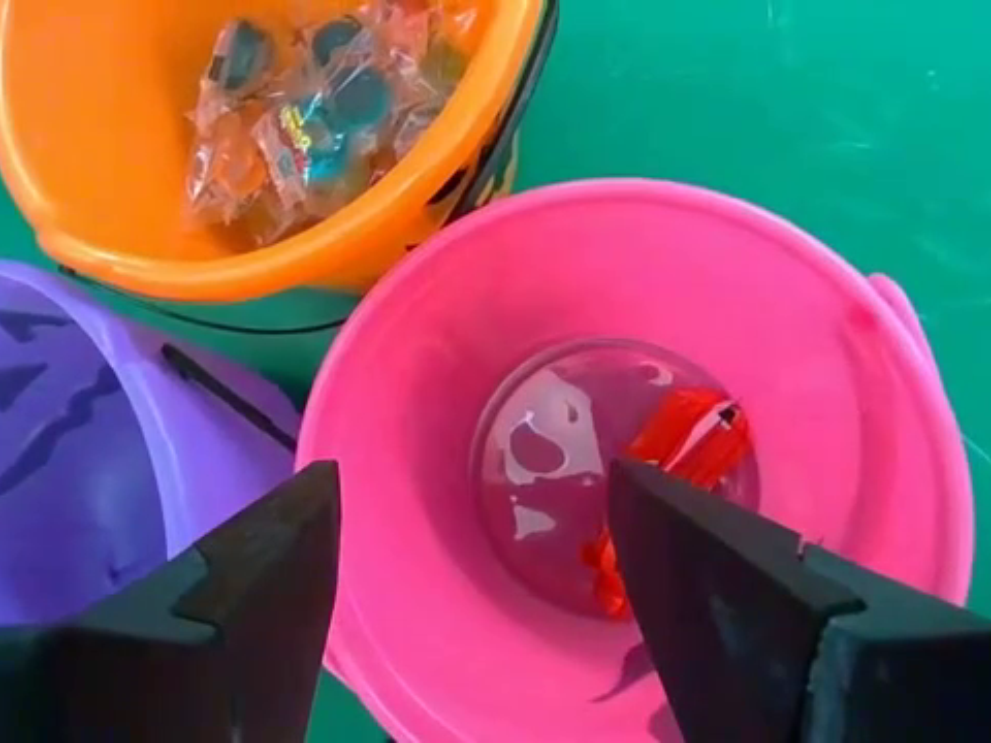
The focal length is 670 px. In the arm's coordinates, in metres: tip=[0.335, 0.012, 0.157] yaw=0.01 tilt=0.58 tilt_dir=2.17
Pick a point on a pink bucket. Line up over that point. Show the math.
Pink bucket: at (647, 261)
Spot straight below the gripper: (592, 468)
Gap right in the image ~ 0.025 m
Gap up in the image ~ 0.058 m
Image right, in the arm's axes = (cos(yaw), sin(yaw)) = (cos(0.01), sin(0.01)) = (1.000, 0.010)
Image up, in the arm's axes = (-sin(yaw), cos(yaw)) = (-0.010, 1.000)
Move = gap right * image right + gap up * image up = 0.025 * (1.000, 0.010) + 0.058 * (-0.010, 1.000) = (0.024, 0.058) m
Target = tip + move = (0.335, 0.012) + (0.024, 0.058) = (0.359, 0.070) m
Distance to move = sqrt(0.024**2 + 0.058**2) = 0.063 m
Lined up before the move (within 0.02 m)? 0.063 >= 0.02, so no
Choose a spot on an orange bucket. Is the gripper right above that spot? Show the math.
Orange bucket: at (91, 62)
Spot straight below the gripper: (592, 468)
Gap right in the image ~ -0.147 m
Gap up in the image ~ 0.133 m
Image right, in the arm's axes = (cos(yaw), sin(yaw)) = (cos(0.01), sin(0.01)) = (1.000, 0.010)
Image up, in the arm's axes = (-sin(yaw), cos(yaw)) = (-0.010, 1.000)
Move = gap right * image right + gap up * image up = -0.147 * (1.000, 0.010) + 0.133 * (-0.010, 1.000) = (-0.148, 0.132) m
Target = tip + move = (0.335, 0.012) + (-0.148, 0.132) = (0.187, 0.144) m
Distance to move = sqrt((-0.148)**2 + 0.132**2) = 0.198 m
Lined up (within 0.02 m)? 0.198 >= 0.02, so no
